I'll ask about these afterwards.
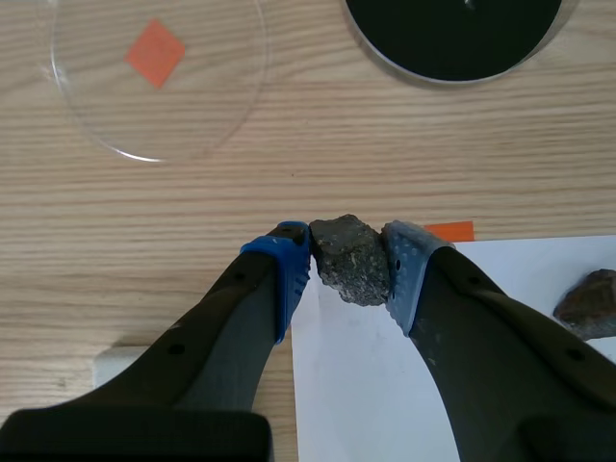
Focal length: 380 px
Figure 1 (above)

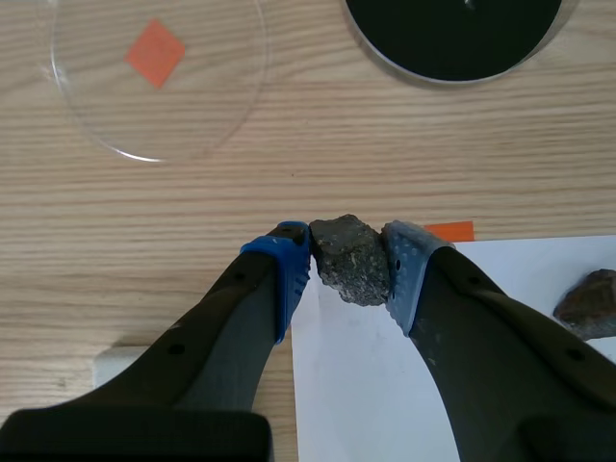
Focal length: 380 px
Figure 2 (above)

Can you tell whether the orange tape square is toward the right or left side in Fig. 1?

left

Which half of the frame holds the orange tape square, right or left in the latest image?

left

